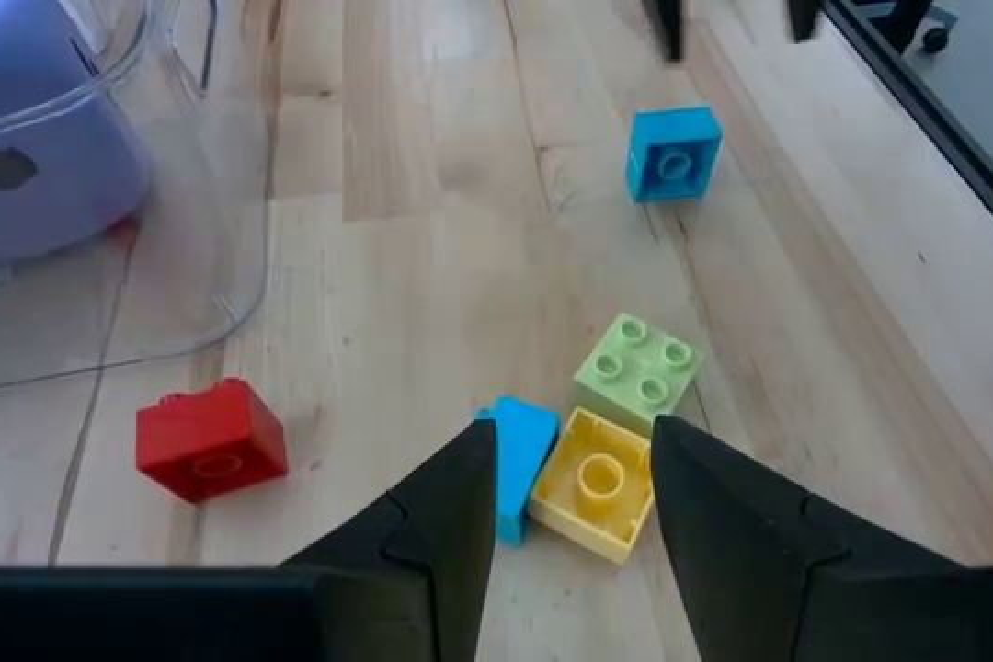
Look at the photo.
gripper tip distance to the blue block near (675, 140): 6 inches
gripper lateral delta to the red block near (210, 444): Left 4 inches
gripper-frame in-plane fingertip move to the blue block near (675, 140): Right 2 inches, up 2 inches
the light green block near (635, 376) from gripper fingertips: 3 inches
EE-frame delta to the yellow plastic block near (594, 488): Right 0 inches, down 2 inches, forward 2 inches
